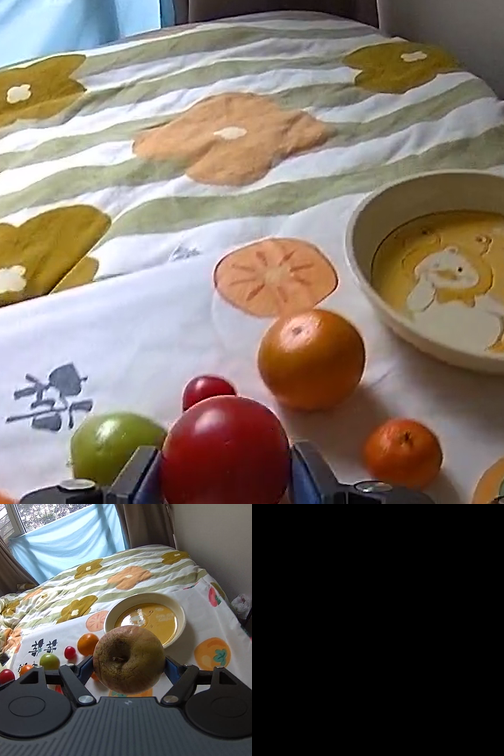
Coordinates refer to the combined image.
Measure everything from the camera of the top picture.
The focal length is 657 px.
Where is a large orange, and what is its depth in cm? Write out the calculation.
Location: (310, 359)
Edge pixels: (257, 360), (365, 360)
Apparent span = 365 - 257 = 108 px
Physical span: about 5.9 cm
Distance = focal length * physical span / apparent span = 657 * 5.9 / 108 = 35.9 cm
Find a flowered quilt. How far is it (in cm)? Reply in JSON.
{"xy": [62, 161], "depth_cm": 95.8}
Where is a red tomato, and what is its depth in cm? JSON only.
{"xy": [226, 461], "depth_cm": 13.7}
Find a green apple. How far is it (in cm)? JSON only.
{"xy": [109, 445], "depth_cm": 29.4}
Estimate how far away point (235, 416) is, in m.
0.14
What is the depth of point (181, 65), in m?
1.17
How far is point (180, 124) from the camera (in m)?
1.01
